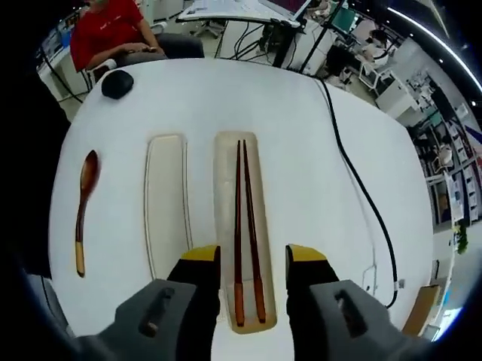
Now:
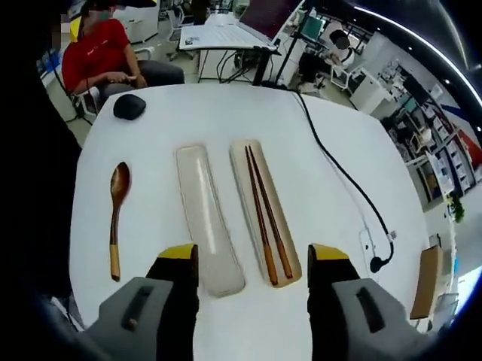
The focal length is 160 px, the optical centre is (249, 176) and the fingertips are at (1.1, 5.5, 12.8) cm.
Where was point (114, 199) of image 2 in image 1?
[81, 192]
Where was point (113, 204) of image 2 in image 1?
[80, 198]
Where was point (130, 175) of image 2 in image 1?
[98, 166]
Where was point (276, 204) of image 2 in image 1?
[261, 220]
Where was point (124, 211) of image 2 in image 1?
[90, 207]
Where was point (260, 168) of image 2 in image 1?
[251, 171]
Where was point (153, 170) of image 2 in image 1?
[125, 160]
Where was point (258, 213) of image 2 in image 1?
[236, 228]
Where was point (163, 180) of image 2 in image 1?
[131, 175]
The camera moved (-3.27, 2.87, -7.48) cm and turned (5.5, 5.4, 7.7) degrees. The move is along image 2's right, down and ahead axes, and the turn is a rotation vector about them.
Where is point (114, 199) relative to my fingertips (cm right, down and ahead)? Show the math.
In image 1: (81, 192)
Lens distortion: too large to triangulate
Depth: about 17.9 cm
Right of the camera: about -20.9 cm
Down from the camera: about 3.6 cm
From the fingertips = (right, down, depth) - fingertips = (-20.9, 3.6, 17.9) - (1.1, 5.5, 12.8) = (-22.0, -1.9, 5.1) cm
If I closed now, would that point be between the fingertips? no
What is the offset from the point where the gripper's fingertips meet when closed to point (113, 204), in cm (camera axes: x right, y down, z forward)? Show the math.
In image 1: (80, 198)
Lens distortion: too large to triangulate
Depth: about 17.6 cm
Right of the camera: about -20.9 cm
Down from the camera: about 4.4 cm
From the fingertips = (right, down, depth) - fingertips = (-20.9, 4.4, 17.6) - (1.1, 5.5, 12.8) = (-22.0, -1.1, 4.8) cm
If I closed now, would that point be between the fingertips? no
